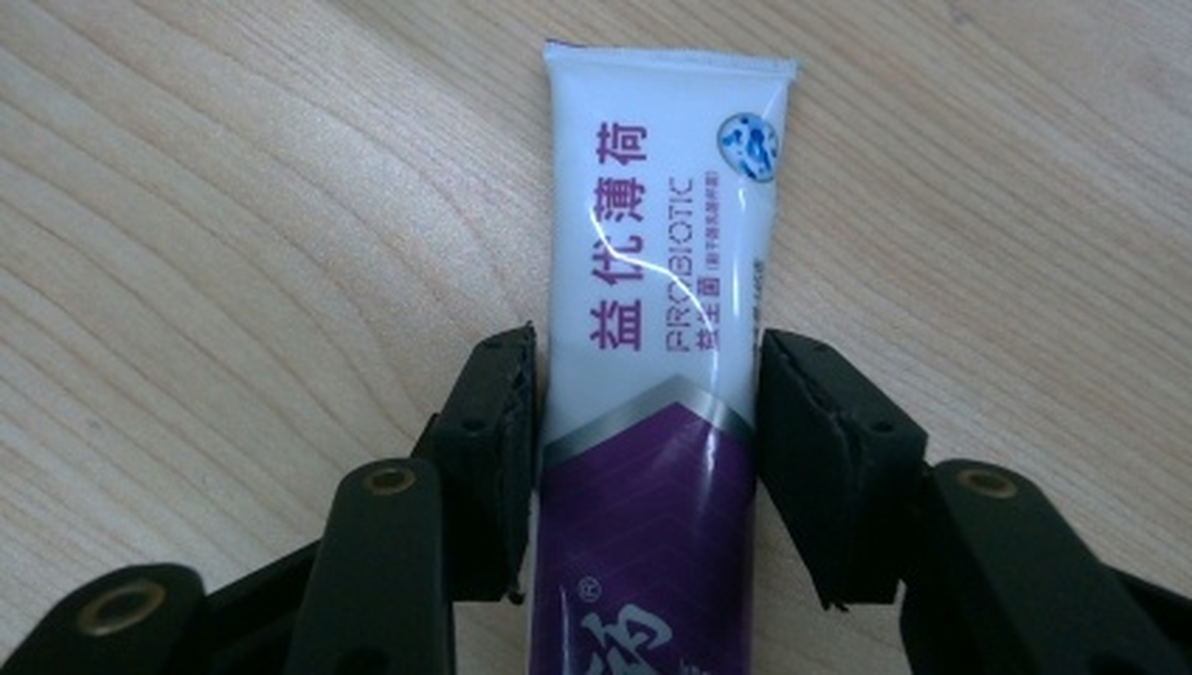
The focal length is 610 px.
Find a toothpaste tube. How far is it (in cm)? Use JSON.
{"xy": [667, 116], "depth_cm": 10.2}
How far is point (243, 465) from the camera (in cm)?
11.0
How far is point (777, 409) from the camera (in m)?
0.08
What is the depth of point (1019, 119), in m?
0.12
